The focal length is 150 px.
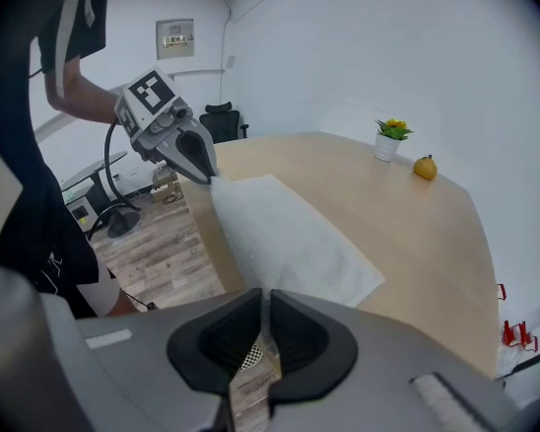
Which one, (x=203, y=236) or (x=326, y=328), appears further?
(x=203, y=236)

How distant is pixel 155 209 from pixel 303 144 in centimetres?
175.2

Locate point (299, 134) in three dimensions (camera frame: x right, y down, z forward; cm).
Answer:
(17.5, -48.9, 82.4)

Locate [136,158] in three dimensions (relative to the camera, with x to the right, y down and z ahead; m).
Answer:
(-1.771, -0.768, 1.505)

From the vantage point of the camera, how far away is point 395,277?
145mm

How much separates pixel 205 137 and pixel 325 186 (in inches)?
10.31

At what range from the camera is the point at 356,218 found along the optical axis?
23.2 cm

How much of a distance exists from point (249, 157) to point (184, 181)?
22.5cm

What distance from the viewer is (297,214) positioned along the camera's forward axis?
0.209 meters

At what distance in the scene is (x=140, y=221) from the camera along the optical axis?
4.368ft

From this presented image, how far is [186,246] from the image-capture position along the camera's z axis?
1.125 metres

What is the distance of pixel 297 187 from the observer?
1.006ft

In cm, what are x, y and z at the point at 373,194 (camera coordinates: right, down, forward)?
(23.5, -4.8, 29.7)

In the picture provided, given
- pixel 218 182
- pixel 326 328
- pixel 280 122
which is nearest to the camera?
pixel 326 328

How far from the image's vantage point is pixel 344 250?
6.80 inches

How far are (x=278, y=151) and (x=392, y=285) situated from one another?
51.9 centimetres

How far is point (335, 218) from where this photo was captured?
23.1 cm

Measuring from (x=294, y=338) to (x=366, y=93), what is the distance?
3.694ft

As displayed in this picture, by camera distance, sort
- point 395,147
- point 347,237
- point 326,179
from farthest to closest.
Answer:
point 395,147, point 326,179, point 347,237

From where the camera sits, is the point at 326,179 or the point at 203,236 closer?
the point at 203,236

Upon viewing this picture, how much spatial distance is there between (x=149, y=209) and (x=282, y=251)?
78.56 inches

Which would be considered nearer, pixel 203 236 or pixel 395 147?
pixel 203 236

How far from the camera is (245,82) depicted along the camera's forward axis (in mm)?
1404
